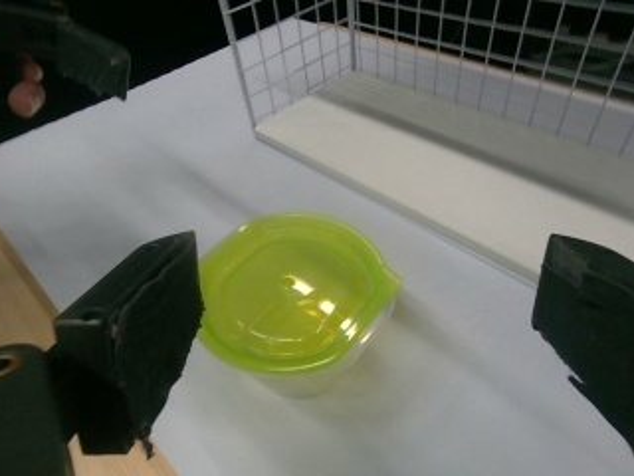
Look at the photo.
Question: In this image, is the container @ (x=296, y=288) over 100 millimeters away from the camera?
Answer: Yes

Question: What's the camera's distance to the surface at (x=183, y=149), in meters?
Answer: 0.445 meters

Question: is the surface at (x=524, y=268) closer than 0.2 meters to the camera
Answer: No

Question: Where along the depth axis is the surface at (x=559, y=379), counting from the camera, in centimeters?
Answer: 23.8 centimeters

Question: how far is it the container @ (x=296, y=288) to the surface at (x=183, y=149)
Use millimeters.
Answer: 270 millimeters

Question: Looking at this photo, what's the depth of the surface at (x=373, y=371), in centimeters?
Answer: 25.4 centimeters

